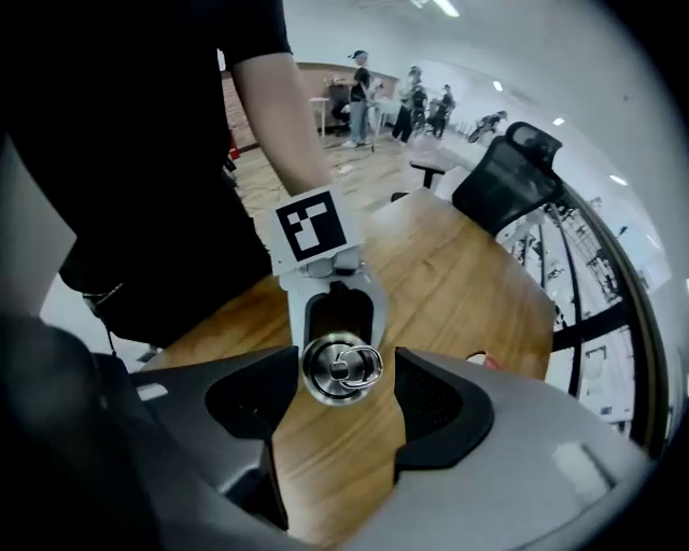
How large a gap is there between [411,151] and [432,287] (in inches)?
141.91

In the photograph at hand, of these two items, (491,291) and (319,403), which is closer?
(319,403)

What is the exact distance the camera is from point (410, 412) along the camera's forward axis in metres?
0.068

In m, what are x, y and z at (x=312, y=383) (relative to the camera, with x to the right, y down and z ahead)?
(-0.023, 0.076, 0.095)

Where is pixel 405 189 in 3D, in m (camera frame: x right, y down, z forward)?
(0.733, -1.010, 1.838)

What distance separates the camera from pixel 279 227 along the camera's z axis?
133 mm

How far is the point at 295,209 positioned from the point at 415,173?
2.662 meters

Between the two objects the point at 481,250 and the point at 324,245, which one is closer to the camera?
the point at 324,245

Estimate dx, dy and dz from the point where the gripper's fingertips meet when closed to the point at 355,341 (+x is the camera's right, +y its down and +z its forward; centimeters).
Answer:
(1.4, -0.3, 0.4)

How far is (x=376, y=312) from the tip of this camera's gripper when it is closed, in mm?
88

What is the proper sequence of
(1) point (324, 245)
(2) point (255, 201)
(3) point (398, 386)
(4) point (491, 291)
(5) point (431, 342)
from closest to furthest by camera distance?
(3) point (398, 386), (1) point (324, 245), (5) point (431, 342), (4) point (491, 291), (2) point (255, 201)

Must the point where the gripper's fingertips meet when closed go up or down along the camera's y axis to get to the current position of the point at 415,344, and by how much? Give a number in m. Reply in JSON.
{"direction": "down", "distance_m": 0.064}

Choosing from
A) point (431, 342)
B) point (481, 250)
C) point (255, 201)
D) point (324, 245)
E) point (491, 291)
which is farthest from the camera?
point (255, 201)

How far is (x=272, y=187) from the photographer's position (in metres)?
1.676

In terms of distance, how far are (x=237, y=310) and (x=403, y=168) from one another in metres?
2.754

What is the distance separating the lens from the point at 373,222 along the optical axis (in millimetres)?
365

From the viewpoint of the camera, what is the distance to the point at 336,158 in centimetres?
219.5

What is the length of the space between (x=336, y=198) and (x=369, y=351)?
12.6cm

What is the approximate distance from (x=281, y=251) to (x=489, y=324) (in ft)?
1.238

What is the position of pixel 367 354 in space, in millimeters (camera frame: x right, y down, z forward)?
(15, 58, 105)

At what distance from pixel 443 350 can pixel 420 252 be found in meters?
0.198

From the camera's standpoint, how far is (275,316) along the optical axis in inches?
9.28

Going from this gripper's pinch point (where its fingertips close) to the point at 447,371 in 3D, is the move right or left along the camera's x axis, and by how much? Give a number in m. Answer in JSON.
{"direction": "right", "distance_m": 0.048}

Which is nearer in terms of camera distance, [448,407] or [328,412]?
[448,407]

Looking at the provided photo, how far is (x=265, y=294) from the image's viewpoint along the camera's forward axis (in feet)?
0.828

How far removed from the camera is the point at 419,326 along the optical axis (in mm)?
247

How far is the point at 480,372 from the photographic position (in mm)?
47
